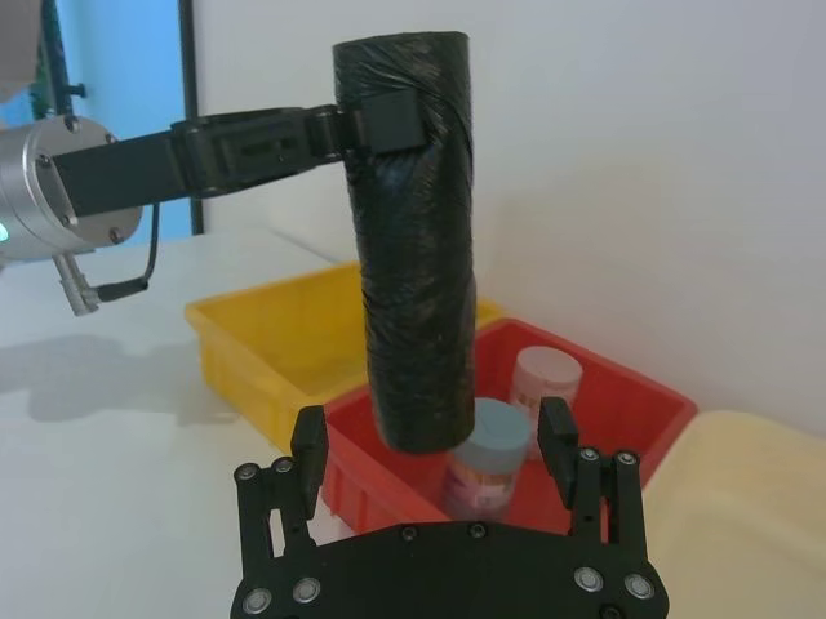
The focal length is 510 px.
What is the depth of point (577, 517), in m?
0.13
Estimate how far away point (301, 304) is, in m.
0.50
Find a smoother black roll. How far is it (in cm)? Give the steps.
Location: (408, 196)
Edges: (400, 35), (418, 452)
Size in pixels = √((418 − 400)² + (452 − 35)²) = 417 px
Real size ≈ 15.2 cm
Distance = focal length × real size ÷ size in pixels = 510 × 15.2 ÷ 417 = 18.6 cm
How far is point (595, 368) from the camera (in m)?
0.42
